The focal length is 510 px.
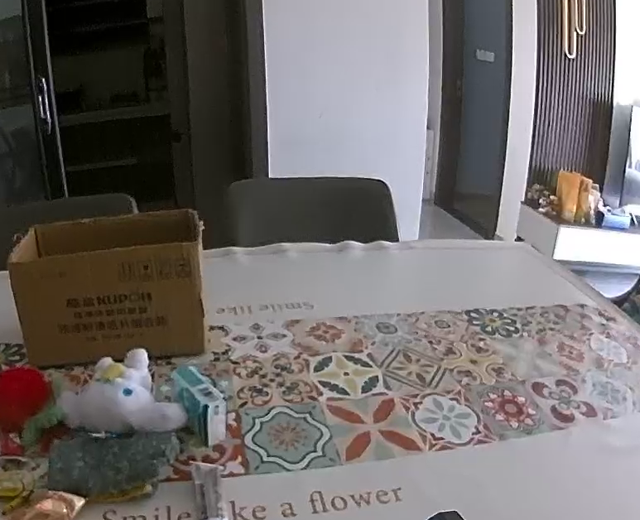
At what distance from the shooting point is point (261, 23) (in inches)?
62.75

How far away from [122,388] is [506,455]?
1.335 ft

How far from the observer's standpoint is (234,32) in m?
1.756

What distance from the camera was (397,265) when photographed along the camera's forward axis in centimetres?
94.6

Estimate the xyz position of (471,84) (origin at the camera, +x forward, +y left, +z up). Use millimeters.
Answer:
(3789, -1238, 1415)

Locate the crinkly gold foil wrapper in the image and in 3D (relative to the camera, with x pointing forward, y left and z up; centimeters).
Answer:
[42,517], at (31.7, 21.3, -19.8)

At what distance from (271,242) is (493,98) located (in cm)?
305.4

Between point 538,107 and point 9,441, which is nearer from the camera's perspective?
point 9,441

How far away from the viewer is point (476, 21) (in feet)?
11.522

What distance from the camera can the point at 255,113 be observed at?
170.7 centimetres

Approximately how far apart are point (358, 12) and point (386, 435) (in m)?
1.561

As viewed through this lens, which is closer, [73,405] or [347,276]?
[73,405]

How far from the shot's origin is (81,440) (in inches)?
16.96

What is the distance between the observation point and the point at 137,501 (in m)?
0.398

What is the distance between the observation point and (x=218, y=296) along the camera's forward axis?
2.585 ft

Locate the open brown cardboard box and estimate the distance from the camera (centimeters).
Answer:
(108, 290), 55.8 centimeters

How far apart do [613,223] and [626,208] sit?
431mm

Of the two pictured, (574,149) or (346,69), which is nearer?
(346,69)

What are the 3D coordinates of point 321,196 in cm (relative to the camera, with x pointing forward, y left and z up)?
(108.3, -0.6, 13.4)
